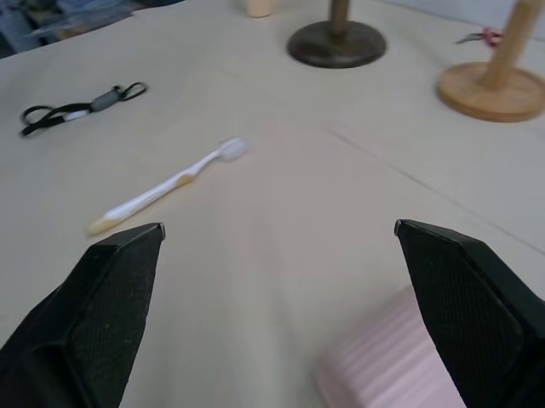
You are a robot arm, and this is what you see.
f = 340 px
Estimate the distance between the camera and the spot at (47, 300). In meters, please. Number only. Answer: 0.062
Estimate the distance between the camera and the mug at (387, 366). In meters, please. Number only. Answer: 0.158
Estimate the distance between the camera and the spot at (527, 100). In meters, please. Number only. Answer: 0.389
